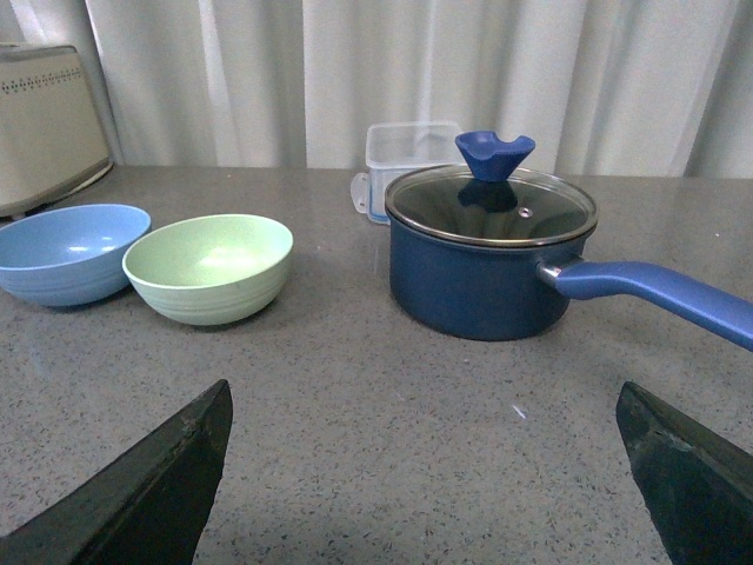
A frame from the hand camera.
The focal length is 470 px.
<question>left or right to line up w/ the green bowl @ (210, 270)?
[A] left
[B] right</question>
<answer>A</answer>
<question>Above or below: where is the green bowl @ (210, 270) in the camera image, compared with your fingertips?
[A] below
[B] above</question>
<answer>B</answer>
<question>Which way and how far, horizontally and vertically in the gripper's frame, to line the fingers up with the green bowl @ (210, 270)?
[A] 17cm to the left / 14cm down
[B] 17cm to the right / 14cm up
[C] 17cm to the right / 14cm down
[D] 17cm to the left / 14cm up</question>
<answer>A</answer>
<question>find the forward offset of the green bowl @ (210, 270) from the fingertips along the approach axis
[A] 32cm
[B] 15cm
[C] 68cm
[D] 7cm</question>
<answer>A</answer>
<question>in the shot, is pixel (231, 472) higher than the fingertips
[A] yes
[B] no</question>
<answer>B</answer>
